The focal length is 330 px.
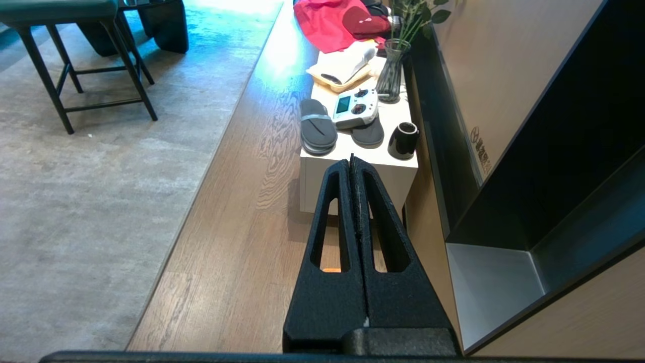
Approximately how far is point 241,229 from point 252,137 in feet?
1.848

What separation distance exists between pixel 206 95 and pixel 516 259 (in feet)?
5.734

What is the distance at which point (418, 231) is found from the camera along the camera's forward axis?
3.754 feet

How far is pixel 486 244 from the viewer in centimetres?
90.1

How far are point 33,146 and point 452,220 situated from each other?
190.2cm

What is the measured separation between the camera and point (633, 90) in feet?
1.866

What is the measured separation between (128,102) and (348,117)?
4.107 ft

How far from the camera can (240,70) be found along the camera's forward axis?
2.112m

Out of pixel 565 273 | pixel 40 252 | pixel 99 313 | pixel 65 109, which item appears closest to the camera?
pixel 565 273

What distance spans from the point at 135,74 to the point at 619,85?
1802 millimetres

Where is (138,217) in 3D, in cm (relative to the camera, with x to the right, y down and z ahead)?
(-75.4, 15.8, 132.1)

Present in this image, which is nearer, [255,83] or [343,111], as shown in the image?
[343,111]

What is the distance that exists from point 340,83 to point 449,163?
53.8 cm

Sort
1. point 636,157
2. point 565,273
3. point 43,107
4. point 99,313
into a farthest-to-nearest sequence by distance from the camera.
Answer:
point 43,107
point 99,313
point 565,273
point 636,157

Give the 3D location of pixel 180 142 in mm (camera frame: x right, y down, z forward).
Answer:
(-714, -180, 1627)

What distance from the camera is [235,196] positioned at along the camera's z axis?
142.2 centimetres

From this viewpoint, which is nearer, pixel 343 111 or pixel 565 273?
pixel 565 273

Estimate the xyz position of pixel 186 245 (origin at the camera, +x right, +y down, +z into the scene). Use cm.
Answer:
(-52.7, 26.0, 125.1)

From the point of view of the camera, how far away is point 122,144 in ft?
5.241

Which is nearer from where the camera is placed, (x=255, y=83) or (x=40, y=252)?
(x=40, y=252)

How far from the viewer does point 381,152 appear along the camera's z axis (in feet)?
3.533

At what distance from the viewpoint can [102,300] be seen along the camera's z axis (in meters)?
1.090

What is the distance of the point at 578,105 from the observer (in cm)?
59.0
